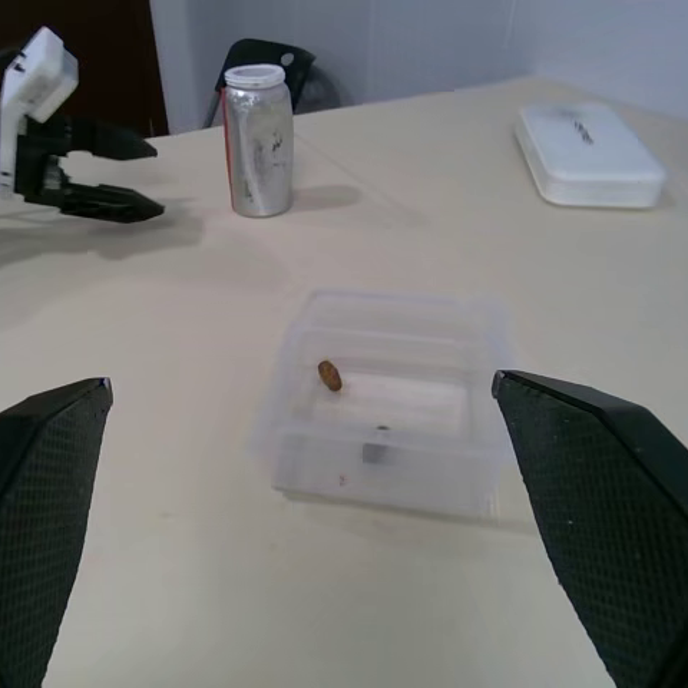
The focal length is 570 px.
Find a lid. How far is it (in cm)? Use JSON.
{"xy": [252, 75], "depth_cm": 42.9}
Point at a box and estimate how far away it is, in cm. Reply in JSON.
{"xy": [409, 436], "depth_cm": 27.0}
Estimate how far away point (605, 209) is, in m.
0.459
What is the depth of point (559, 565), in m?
0.082
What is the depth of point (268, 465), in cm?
26.2
